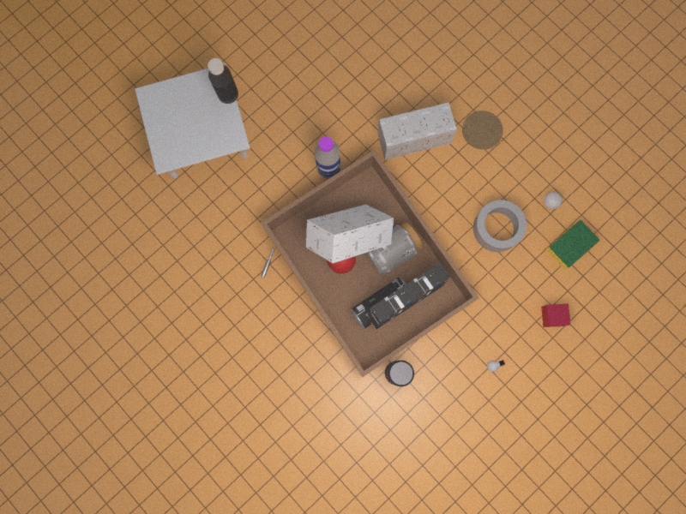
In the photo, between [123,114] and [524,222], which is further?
[123,114]

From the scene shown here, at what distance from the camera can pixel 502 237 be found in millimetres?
1449

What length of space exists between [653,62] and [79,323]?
148.0 cm

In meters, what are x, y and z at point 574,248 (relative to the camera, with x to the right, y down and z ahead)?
(0.516, -0.020, 1.412)

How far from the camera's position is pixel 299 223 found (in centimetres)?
145.8

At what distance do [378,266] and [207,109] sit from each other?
0.520 meters

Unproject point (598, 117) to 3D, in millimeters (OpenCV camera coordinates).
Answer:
(606, -330, 1498)

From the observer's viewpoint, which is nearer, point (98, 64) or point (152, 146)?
point (152, 146)

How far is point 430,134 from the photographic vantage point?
139.9 cm

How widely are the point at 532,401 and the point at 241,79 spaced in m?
1.006

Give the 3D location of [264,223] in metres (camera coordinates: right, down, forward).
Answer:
(-0.172, -0.074, 1.385)

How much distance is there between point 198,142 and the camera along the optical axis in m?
1.400

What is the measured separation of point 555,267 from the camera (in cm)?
143.6

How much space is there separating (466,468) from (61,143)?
1.190 meters

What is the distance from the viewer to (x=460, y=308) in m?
1.347

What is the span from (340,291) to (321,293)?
0.045 m

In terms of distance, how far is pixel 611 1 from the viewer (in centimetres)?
155.0

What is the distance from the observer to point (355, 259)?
4.587 feet

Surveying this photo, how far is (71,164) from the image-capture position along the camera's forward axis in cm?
149.2

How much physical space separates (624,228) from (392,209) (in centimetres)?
53.4

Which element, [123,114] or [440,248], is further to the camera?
[123,114]
